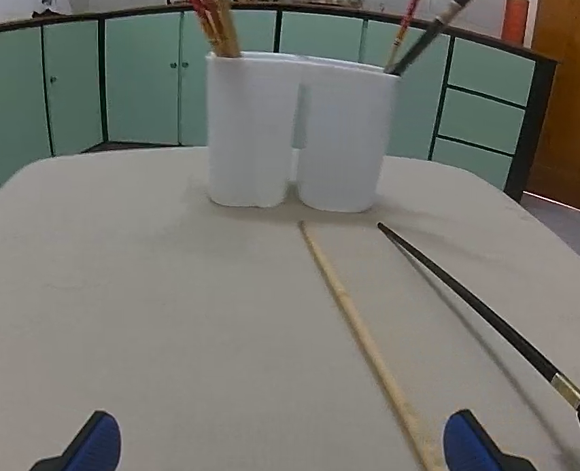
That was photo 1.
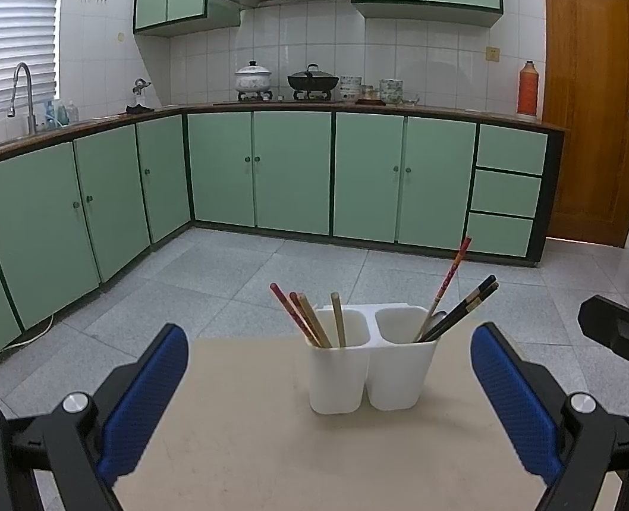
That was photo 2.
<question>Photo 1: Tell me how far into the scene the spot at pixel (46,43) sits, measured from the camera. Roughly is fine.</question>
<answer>about 148 cm</answer>
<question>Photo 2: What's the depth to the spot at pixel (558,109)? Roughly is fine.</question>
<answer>about 180 cm</answer>
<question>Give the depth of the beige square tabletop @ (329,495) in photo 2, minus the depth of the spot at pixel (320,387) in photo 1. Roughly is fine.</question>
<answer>14 cm</answer>
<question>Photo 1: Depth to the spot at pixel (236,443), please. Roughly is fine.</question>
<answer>about 15 cm</answer>
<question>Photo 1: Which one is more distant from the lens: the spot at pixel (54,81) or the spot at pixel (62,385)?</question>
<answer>the spot at pixel (54,81)</answer>
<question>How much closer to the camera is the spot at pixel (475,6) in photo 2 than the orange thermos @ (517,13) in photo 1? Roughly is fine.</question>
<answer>25 cm</answer>
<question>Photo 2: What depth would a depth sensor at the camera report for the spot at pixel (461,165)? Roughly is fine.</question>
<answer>about 167 cm</answer>
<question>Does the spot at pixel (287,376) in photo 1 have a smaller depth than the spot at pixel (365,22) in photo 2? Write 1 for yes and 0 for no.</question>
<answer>1</answer>
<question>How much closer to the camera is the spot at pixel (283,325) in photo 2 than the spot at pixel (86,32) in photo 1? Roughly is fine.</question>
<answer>32 cm</answer>
